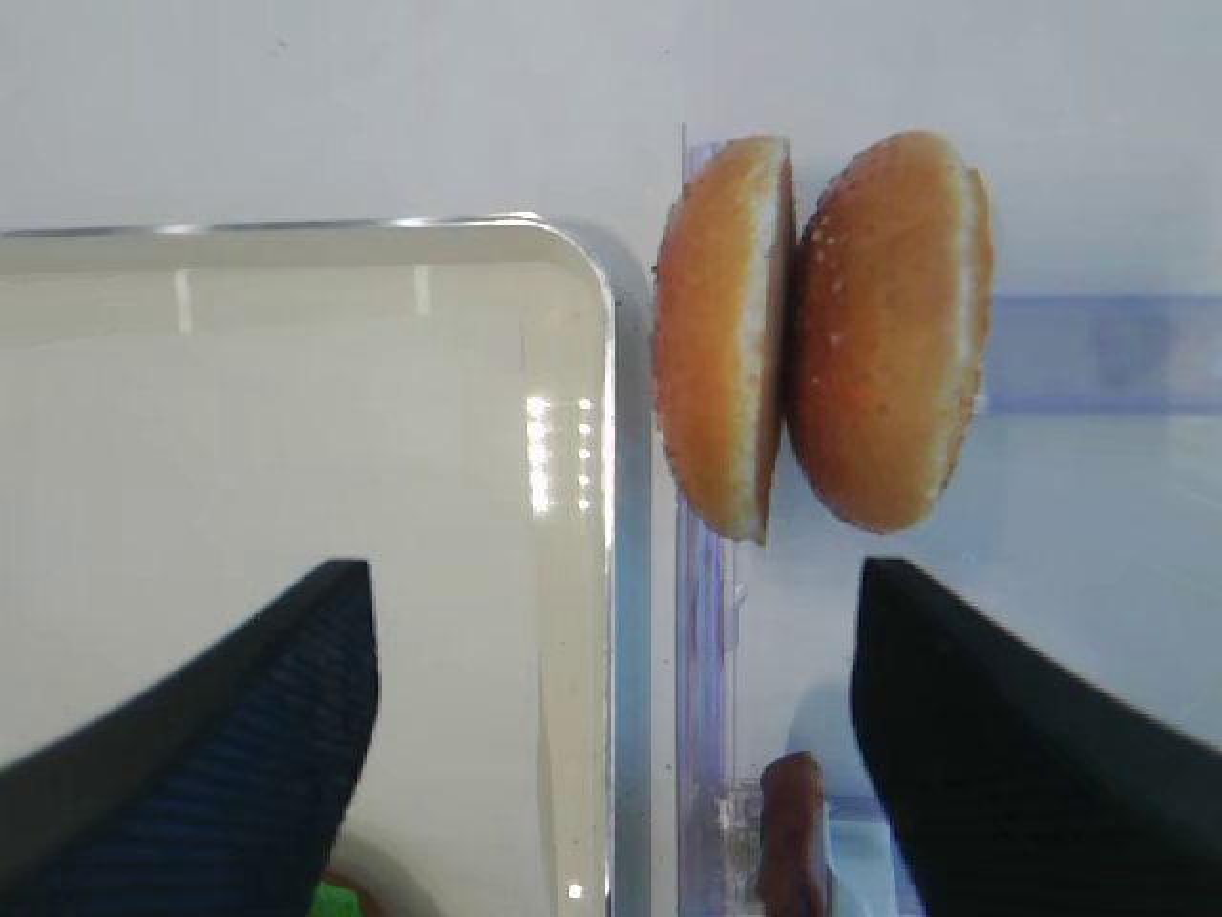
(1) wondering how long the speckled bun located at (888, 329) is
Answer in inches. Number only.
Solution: 3.4
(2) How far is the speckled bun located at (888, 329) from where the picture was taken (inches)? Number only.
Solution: 7.3
